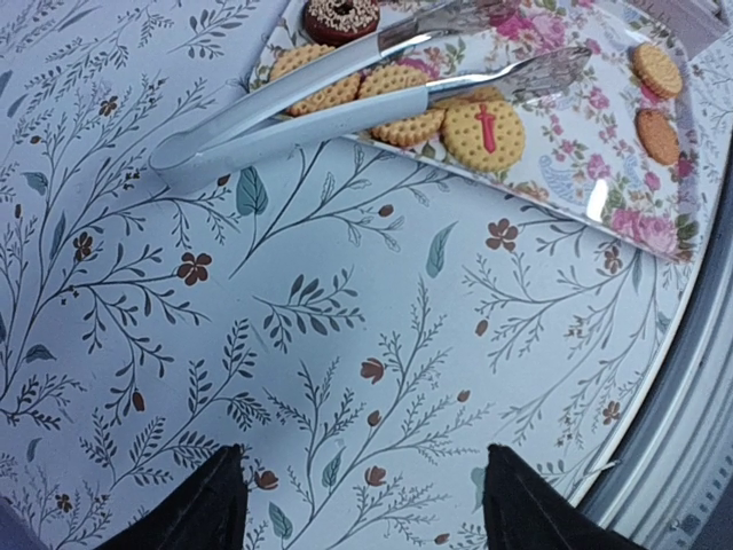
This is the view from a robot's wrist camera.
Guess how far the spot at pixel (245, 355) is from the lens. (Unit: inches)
7in

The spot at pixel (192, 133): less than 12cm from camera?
no

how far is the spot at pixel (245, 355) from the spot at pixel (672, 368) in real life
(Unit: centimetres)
28cm

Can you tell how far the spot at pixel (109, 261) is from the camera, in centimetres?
19cm

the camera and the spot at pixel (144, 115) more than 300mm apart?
no

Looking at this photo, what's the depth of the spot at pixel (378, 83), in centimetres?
19cm

